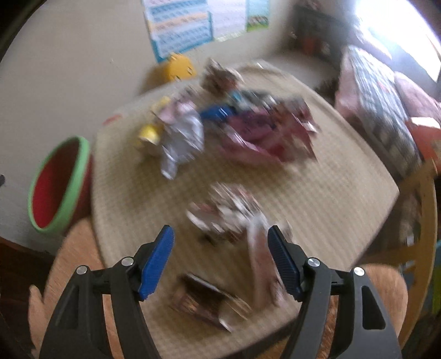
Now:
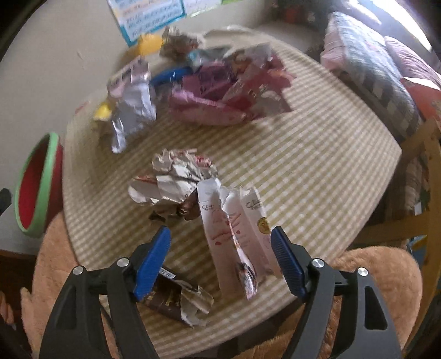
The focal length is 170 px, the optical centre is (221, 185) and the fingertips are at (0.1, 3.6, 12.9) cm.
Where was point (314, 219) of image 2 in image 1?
[326, 248]
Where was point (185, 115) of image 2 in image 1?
[234, 155]
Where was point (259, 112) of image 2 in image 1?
[290, 158]
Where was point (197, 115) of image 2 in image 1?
[243, 156]
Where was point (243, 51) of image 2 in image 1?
[282, 102]
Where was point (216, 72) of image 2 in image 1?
[260, 119]
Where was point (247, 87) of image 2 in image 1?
[284, 136]
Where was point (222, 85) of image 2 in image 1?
[263, 132]
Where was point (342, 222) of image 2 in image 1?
[346, 250]
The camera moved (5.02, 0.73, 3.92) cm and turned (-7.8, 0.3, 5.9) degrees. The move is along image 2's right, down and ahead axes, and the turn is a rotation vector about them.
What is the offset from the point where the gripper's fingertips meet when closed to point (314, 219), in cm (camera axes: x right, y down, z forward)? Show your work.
In image 1: (326, 248)
Lens distortion: too large to triangulate
Depth ≈ 15.9 cm
Right of the camera ≈ 10.0 cm
Down from the camera ≈ 3.6 cm
Offset = (right, down, depth) − fingertips = (10.0, 3.6, 15.9) − (0.1, 3.6, 12.9) = (9.9, 0.0, 3.0) cm
Between the fingers? no
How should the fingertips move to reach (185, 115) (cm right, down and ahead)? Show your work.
In image 1: (234, 155)
Lens distortion: too large to triangulate
Depth ≈ 16.9 cm
Right of the camera ≈ -3.9 cm
Down from the camera ≈ -7.6 cm
Offset = (right, down, depth) − fingertips = (-3.9, -7.6, 16.9) − (0.1, 3.6, 12.9) = (-4.0, -11.2, 4.0) cm
Between the fingers? no
